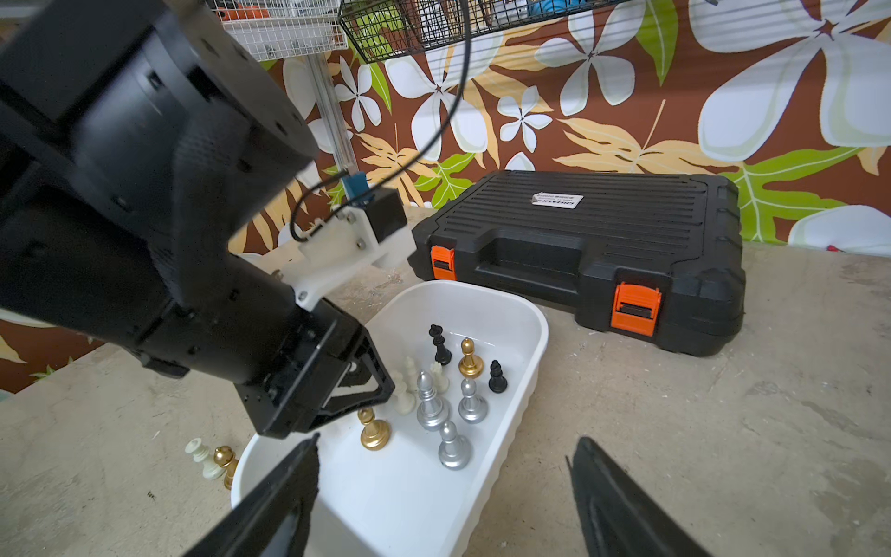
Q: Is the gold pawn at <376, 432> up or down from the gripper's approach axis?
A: down
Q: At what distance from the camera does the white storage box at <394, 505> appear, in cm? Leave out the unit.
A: 23.5
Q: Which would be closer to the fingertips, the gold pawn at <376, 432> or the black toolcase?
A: gold pawn
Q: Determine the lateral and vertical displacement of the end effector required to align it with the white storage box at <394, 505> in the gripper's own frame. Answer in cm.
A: left: 3.8 / down: 16.1
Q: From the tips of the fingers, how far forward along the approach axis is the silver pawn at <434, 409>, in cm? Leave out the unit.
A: 13.4
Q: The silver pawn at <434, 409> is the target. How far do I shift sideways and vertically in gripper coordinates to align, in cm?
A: left: 0.9 / down: 13.0
